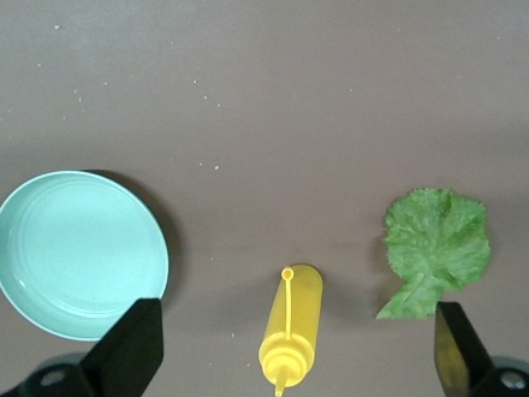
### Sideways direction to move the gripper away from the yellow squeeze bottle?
right

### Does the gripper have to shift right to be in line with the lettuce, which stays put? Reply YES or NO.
YES

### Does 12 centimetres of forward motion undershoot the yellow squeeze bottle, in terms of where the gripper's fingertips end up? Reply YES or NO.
YES

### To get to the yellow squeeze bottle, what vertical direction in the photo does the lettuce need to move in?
down

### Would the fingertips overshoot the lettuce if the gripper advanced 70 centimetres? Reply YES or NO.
YES

